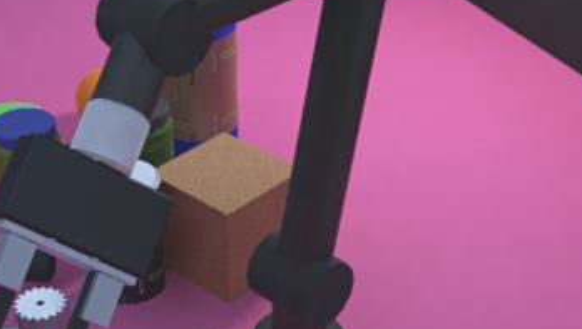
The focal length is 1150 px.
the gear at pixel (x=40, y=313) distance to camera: 998 millimeters
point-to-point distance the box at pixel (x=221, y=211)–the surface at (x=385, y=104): 423 millimeters
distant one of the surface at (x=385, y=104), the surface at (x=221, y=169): The surface at (x=385, y=104)
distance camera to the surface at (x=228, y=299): 1046 millimeters
